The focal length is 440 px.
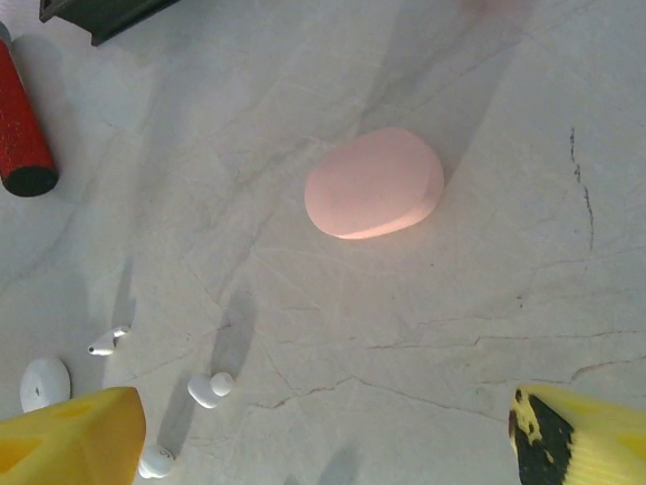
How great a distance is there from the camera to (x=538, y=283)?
16.6cm

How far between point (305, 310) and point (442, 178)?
0.308ft

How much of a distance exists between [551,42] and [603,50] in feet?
0.060

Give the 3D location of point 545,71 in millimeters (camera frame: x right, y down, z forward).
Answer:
(86, -67, 171)

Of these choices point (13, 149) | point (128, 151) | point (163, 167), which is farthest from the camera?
point (13, 149)

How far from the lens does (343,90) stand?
222mm

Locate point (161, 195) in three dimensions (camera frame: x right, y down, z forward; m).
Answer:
(-0.110, -0.032, 0.295)

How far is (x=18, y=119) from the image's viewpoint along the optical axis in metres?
0.376

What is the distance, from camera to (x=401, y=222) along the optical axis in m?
0.178

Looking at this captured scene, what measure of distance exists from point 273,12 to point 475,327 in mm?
205

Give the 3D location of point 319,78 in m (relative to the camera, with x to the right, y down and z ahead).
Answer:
(-0.002, -0.086, 0.230)

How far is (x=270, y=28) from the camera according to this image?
0.253m

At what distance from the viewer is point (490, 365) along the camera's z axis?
0.172 metres

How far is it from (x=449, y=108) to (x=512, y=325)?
0.310 ft

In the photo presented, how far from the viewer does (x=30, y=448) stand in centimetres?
6.7

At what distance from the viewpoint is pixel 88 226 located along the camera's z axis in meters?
0.343

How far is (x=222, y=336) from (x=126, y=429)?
0.555 feet

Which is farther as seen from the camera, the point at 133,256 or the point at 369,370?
the point at 133,256

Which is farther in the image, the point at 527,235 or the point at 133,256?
the point at 133,256

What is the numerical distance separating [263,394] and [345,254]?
0.088 m

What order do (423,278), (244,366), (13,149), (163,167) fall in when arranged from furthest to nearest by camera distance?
(13,149) > (163,167) > (244,366) > (423,278)

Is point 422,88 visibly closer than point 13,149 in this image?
Yes

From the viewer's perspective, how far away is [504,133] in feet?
0.581
